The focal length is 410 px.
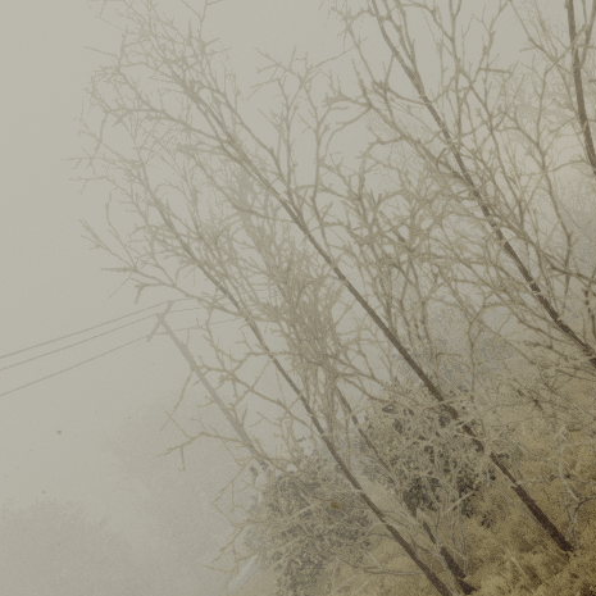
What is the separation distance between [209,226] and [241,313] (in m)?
5.17

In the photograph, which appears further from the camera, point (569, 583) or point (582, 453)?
point (582, 453)

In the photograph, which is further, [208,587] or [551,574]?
[208,587]

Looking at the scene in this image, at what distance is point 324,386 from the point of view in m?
7.53

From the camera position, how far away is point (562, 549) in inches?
206

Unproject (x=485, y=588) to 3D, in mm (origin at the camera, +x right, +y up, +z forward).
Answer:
(2657, -4133, 5493)

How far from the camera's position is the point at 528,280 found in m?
4.96

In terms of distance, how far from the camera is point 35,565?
1028 inches

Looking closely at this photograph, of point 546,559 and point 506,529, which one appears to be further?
point 506,529

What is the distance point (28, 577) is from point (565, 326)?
34393 mm

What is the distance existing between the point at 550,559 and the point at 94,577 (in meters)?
34.9

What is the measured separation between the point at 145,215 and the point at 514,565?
361 inches

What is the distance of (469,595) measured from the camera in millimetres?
6116

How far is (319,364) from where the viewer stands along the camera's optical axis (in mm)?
6332

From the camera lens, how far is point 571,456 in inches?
290

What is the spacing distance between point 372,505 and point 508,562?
217cm

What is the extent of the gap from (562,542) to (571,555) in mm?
166

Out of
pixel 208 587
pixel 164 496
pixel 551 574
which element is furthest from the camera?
pixel 164 496

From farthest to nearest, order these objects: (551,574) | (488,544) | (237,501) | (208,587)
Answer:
(237,501)
(208,587)
(488,544)
(551,574)

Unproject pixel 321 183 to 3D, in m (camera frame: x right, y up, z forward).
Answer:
(0.38, 1.80, 6.64)

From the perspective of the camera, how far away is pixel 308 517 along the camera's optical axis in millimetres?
11183
